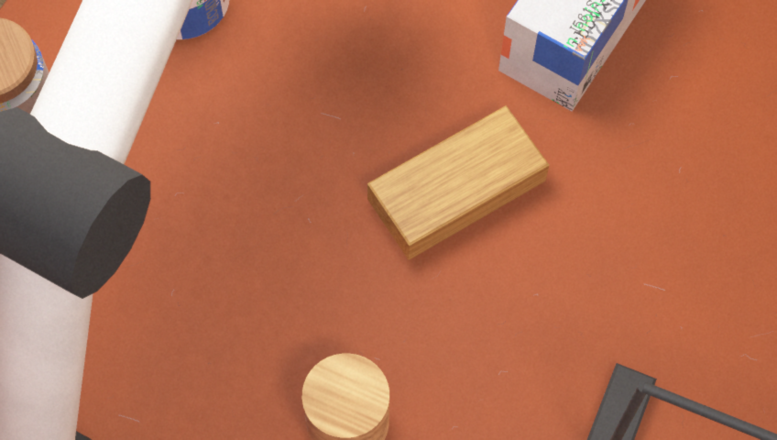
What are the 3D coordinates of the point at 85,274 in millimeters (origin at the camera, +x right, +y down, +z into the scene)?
(-153, 28, 802)

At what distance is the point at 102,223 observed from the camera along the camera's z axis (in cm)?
78.9

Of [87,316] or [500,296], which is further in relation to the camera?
[500,296]

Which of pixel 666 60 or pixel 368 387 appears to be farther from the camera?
pixel 666 60

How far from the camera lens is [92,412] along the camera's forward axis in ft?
3.637

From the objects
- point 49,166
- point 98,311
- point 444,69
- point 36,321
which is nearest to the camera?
point 49,166

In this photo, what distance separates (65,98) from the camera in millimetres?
819

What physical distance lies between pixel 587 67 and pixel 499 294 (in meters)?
0.178

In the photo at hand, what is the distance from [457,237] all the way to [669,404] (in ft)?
0.634

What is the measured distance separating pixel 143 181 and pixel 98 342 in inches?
13.45

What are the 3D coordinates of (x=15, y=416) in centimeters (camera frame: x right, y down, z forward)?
(-21.3, 11.2, 90.3)

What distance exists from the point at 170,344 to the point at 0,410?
0.233 m

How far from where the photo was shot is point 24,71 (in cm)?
104.8

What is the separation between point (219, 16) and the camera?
4.000ft

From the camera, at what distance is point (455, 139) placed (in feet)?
3.799

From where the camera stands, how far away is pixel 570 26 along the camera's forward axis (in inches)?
44.71

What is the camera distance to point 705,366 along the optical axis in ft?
3.689
